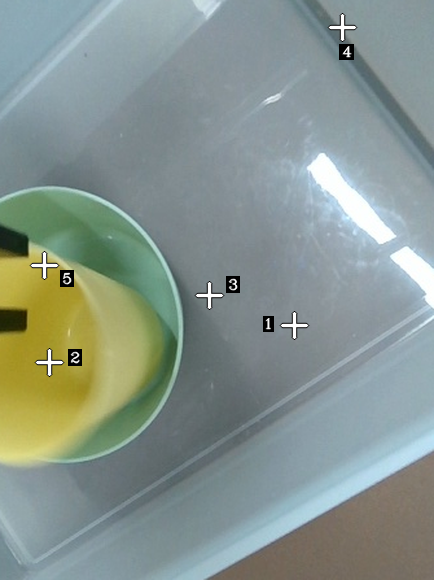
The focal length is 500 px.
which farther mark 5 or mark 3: Mark 3.
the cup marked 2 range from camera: 23 cm.
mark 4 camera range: 23 cm.
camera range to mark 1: 24 cm.
